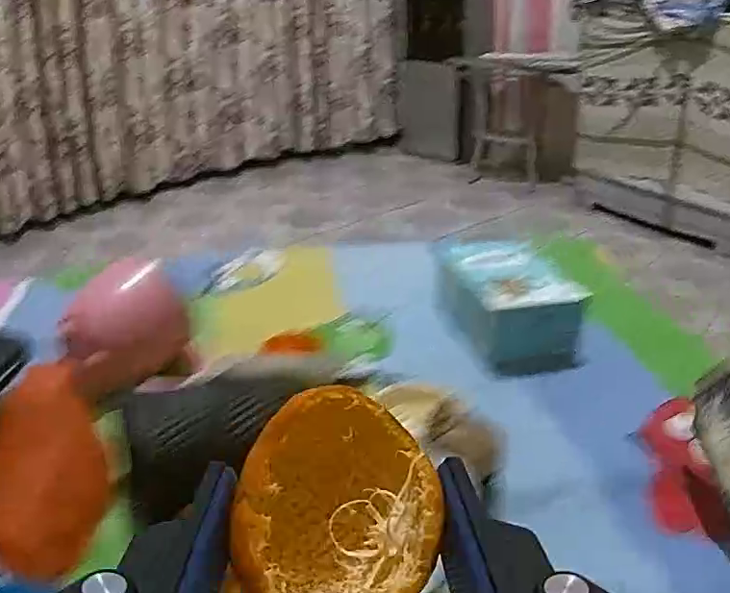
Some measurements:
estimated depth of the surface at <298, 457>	0.11 m
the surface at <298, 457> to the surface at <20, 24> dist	2.34 m
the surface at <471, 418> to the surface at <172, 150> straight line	2.47 m
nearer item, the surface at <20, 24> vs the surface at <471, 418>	the surface at <471, 418>
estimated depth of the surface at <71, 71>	1.99 m
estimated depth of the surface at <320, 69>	2.80 m
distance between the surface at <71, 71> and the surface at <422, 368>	2.19 m
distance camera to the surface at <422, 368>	0.39 m
